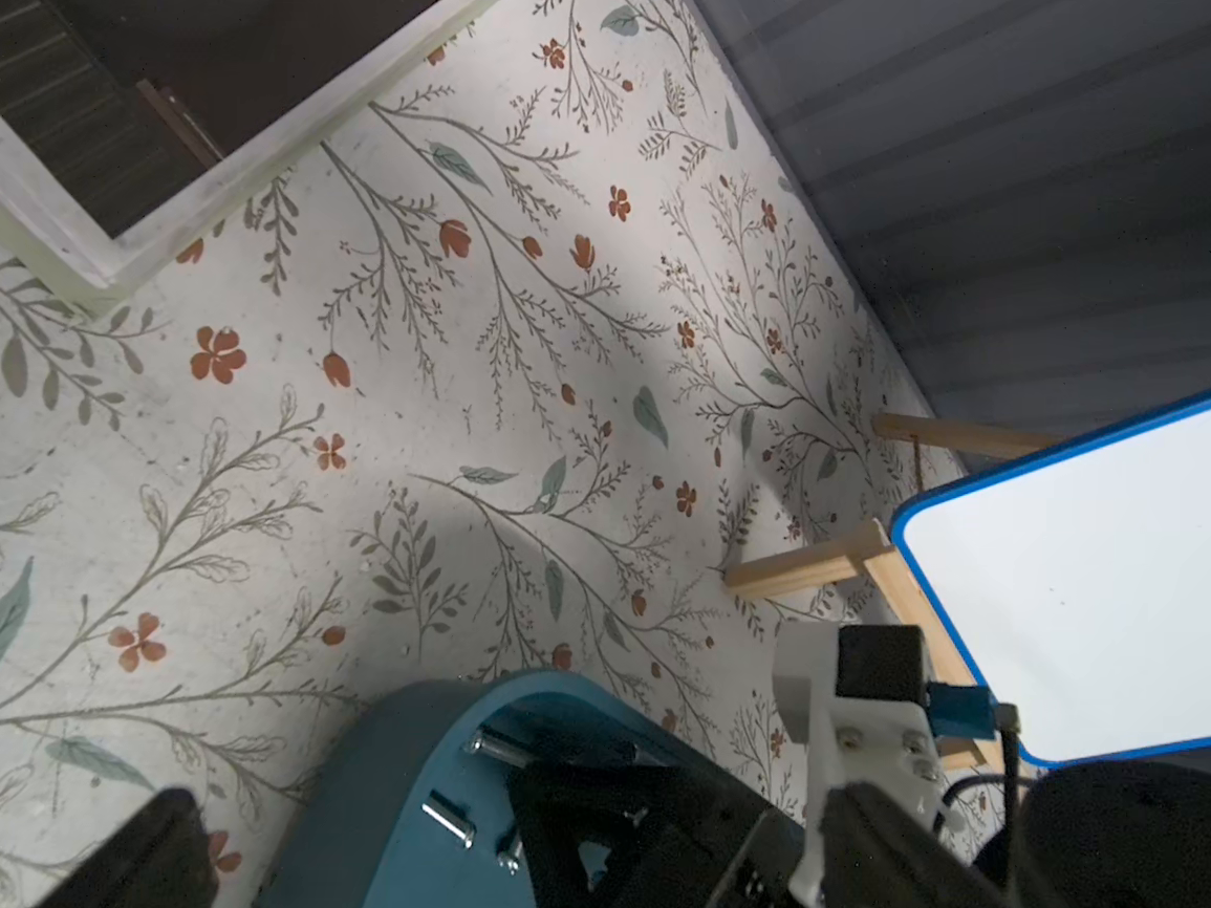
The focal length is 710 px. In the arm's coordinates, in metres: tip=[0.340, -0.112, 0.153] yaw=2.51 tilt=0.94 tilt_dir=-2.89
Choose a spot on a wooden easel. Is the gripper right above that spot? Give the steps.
Wooden easel: at (862, 550)
Spot straight below the gripper: (185, 697)
Gap right in the image ≈ 0.257 m
Gap up in the image ≈ 0.040 m
Image right, in the arm's axes = (cos(yaw), sin(yaw)) = (cos(2.51), sin(2.51)) = (-0.807, 0.590)
Image up, in the arm's axes = (-sin(yaw), cos(yaw)) = (-0.590, -0.807)
Move = gap right · image right + gap up · image up = 0.257 · (-0.807, 0.590) + 0.040 · (-0.590, -0.807) = (-0.231, 0.119) m
Goal = tip + move = (0.340, -0.112) + (-0.231, 0.119) = (0.109, 0.007) m
Length of the move = √((-0.231)² + 0.119²) = 0.260 m
Lined up (within 0.02 m)? 0.260 ≥ 0.02, so no
